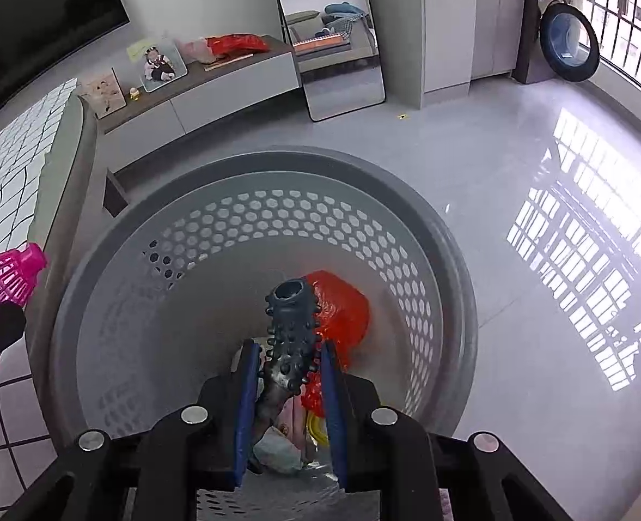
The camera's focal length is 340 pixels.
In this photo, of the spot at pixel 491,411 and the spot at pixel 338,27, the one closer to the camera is the spot at pixel 491,411.
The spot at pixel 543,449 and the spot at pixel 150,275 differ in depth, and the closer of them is the spot at pixel 150,275.
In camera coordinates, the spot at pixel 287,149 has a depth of 23cm.
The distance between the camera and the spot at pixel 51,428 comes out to 13cm.
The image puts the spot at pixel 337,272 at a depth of 30cm.
